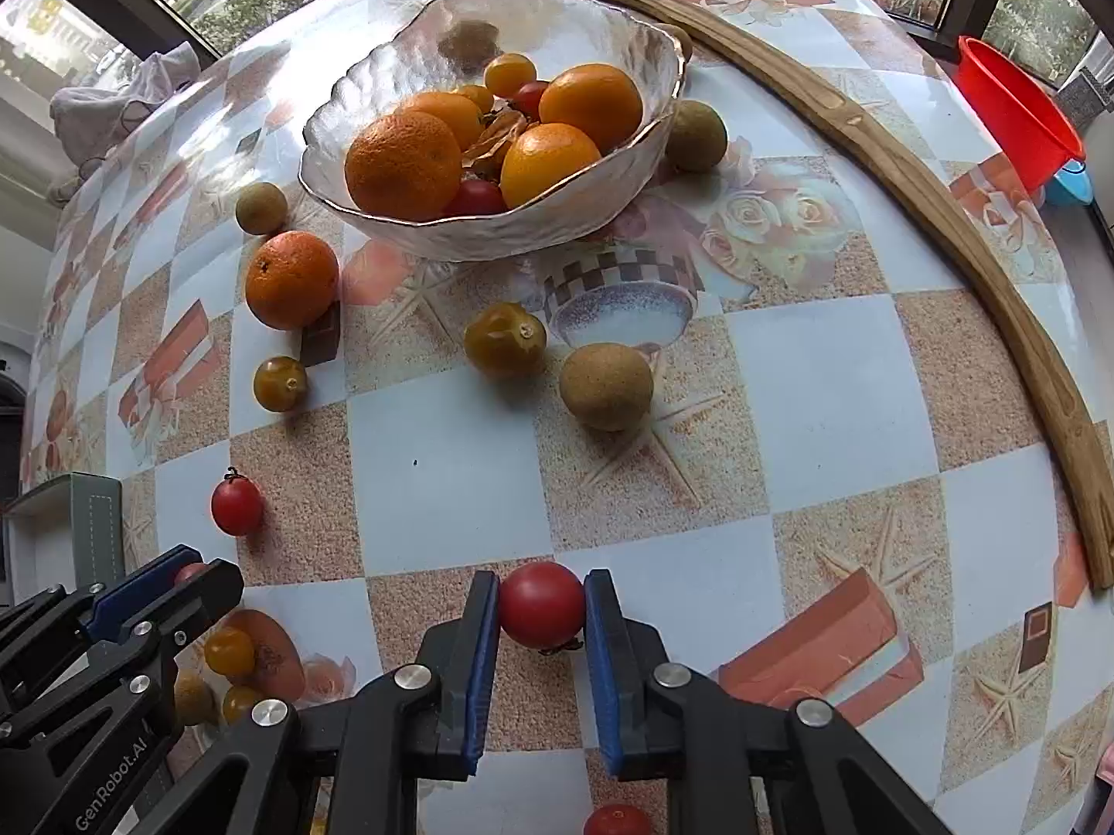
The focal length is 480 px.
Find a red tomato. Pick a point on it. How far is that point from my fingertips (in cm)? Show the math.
Where the fingertips would meet: at (542, 598), depth ~ 12.9 cm
Red tomato: at (539, 596), depth ~ 10.9 cm
Ahead = object depth - fingertip depth = 10.9 - 12.9 = -2.0 cm
Right of the fingertips ~ -0.1 cm
Down from the fingertips ~ -0.6 cm
Total distance = sqrt(ahead**2 + right**2 + down**2) = sqrt((-2.0)**2 + (-0.1)**2 + (-0.6)**2) = 2.1 cm
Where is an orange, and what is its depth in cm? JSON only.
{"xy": [548, 153], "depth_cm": 11.6}
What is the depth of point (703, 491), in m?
0.132
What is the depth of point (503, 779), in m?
0.134
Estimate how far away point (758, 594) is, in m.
0.126
